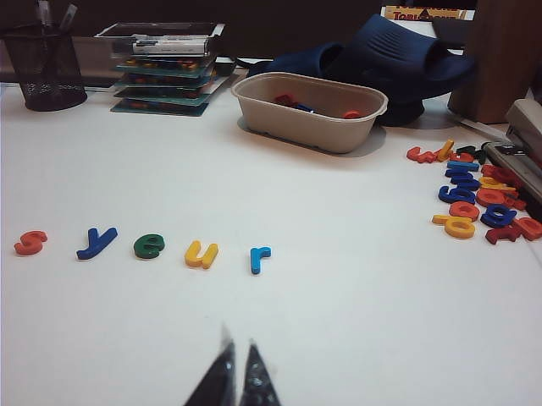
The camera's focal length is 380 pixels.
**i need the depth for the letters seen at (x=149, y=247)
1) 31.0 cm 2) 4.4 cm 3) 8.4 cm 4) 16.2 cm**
1

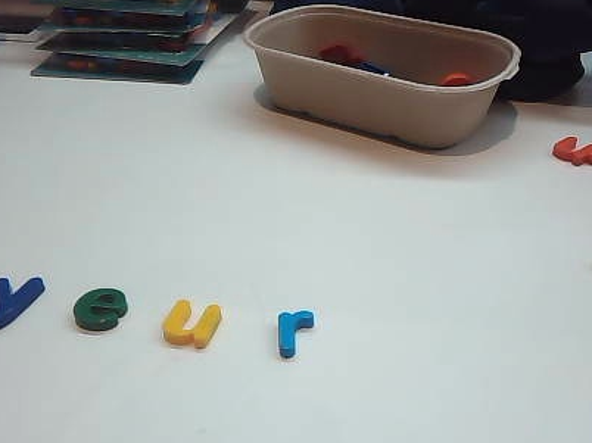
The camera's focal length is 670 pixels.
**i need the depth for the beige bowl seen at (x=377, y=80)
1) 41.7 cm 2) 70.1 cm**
1

